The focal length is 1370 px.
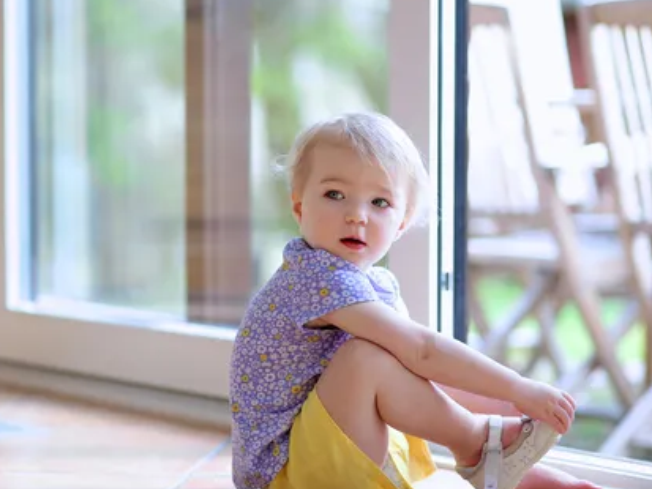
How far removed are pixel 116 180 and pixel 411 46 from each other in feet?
2.74

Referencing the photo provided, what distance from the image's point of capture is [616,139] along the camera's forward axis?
304cm

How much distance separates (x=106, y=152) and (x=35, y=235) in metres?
0.21

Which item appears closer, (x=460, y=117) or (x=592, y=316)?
(x=460, y=117)

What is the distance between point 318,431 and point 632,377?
273cm

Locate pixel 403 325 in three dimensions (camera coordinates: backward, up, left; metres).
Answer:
(-1.38, -0.08, -0.08)

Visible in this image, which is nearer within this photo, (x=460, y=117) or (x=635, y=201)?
(x=460, y=117)

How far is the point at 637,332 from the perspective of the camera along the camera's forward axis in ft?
16.0

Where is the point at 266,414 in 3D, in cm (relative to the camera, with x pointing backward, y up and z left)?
(-145, -18, 6)

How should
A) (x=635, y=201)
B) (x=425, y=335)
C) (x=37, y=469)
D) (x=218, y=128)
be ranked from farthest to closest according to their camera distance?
(x=635, y=201), (x=218, y=128), (x=37, y=469), (x=425, y=335)

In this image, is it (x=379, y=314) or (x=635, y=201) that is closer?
(x=379, y=314)

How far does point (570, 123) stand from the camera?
3.73m

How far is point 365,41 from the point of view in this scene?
2007mm

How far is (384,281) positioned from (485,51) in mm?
1864

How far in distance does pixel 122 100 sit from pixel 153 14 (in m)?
0.17

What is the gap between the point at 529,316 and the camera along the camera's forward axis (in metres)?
3.83

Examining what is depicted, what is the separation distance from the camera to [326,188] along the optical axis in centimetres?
144

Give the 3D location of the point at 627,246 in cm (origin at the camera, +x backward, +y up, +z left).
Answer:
(-303, -1, -67)

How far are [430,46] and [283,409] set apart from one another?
0.51 metres

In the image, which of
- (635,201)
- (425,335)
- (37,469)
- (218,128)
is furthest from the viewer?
(635,201)

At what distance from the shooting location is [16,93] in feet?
7.86

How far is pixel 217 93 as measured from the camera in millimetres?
2213

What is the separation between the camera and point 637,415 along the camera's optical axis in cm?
299
